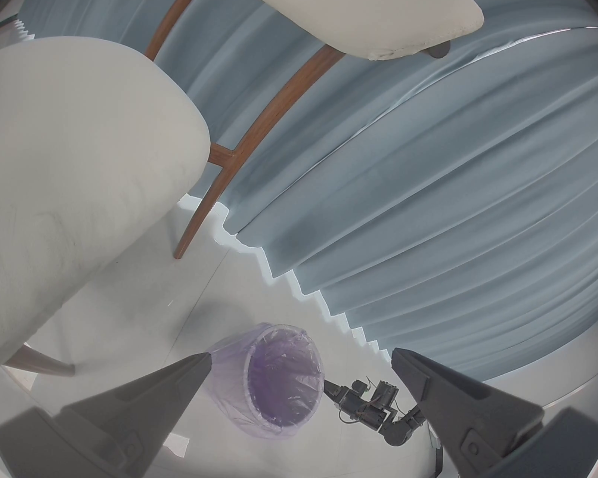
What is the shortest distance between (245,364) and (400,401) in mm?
1525

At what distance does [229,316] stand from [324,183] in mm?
501

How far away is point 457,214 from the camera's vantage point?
0.508 meters

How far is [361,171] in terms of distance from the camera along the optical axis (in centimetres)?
55.7

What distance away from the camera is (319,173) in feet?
1.700

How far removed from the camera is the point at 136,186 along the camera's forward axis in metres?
0.116

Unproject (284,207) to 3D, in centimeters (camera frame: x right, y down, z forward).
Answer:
(-4.5, -9.8, 60.7)

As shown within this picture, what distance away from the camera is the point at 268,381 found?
1.389 ft

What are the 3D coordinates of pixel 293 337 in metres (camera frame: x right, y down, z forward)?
(-0.013, 0.231, 0.418)

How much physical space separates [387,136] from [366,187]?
0.544ft

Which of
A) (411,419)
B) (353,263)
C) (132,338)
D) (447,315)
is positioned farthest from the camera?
(447,315)

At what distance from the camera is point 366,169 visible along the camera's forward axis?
55.7cm

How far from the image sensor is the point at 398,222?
61.9 centimetres

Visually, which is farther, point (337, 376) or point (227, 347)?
point (337, 376)

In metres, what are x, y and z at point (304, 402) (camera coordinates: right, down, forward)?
(0.013, 0.370, 0.350)

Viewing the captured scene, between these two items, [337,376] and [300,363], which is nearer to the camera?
[300,363]

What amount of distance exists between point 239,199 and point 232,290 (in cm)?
32.0

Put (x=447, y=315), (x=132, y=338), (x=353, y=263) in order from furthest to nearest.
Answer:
(x=447, y=315) > (x=353, y=263) > (x=132, y=338)

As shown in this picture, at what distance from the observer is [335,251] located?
0.756 metres

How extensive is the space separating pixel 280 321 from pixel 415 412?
1.784ft

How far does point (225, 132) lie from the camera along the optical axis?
487 mm

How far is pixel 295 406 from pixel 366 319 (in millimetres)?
697
